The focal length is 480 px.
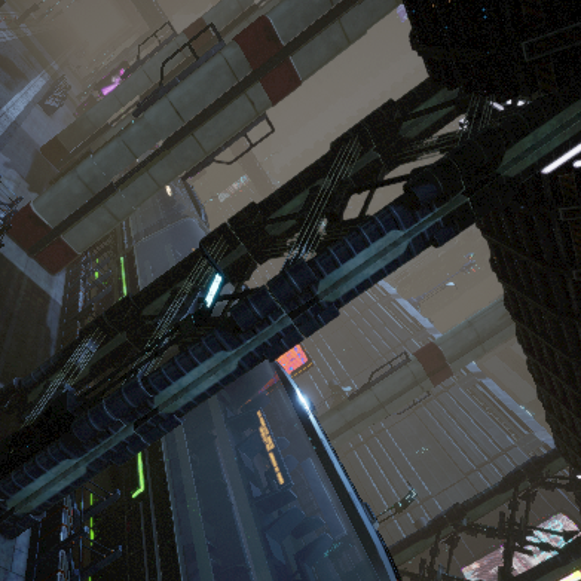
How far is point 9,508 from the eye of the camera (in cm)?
699

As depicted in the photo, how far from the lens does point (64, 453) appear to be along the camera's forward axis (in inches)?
270

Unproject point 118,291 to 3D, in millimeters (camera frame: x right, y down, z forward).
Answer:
(-6311, 78, 16574)

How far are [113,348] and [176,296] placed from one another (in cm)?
219

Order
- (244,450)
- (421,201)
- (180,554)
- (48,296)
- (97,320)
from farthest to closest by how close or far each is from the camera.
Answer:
1. (48,296)
2. (244,450)
3. (97,320)
4. (180,554)
5. (421,201)

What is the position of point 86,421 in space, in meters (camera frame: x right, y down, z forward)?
(-3.09, 1.98, 6.75)

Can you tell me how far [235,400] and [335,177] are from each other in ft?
24.2

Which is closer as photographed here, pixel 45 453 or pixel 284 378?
pixel 45 453

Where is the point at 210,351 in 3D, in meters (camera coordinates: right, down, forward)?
(-1.22, 0.91, 6.87)

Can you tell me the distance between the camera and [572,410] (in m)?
12.3

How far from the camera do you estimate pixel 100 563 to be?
7.76m

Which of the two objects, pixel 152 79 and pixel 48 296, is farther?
pixel 152 79

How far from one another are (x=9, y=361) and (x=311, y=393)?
33195 millimetres

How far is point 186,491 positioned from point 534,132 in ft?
27.2

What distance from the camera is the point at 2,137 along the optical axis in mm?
19282

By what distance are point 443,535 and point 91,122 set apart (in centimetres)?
2344

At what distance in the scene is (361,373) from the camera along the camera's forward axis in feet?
134

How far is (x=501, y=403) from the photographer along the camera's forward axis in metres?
33.9

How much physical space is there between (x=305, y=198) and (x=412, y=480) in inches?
1116

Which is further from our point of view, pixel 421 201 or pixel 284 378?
pixel 284 378

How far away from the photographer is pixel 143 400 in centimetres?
682

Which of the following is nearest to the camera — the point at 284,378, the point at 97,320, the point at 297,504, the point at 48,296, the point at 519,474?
the point at 97,320

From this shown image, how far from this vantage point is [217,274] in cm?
672
